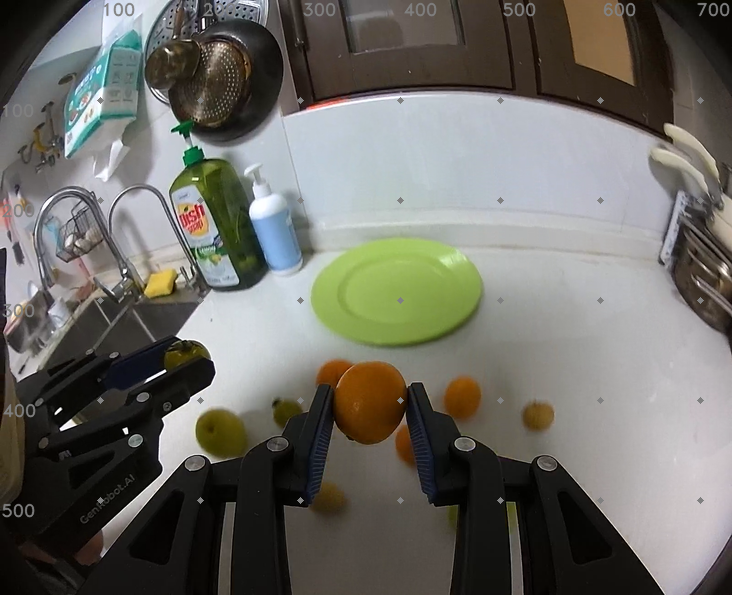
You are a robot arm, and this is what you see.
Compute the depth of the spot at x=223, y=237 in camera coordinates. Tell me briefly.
Somewhere near 37.1 cm.

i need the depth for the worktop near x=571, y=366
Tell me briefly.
It's 24.3 cm away.

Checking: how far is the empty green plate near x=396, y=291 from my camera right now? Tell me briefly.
36.9 cm, roughly.

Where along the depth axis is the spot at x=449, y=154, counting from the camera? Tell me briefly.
It's 35.6 cm away.

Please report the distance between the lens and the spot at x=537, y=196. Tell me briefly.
Around 36.6 cm.

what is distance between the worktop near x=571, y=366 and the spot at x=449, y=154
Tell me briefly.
Just about 32.9 cm.

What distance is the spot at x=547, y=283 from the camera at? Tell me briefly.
I'd estimate 34.6 cm.

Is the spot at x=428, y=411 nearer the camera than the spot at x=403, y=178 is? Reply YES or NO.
YES

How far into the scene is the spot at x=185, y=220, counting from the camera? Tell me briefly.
I'd say 35.0 cm.

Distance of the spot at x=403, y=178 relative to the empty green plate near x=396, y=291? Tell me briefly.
About 18.2 cm apart.

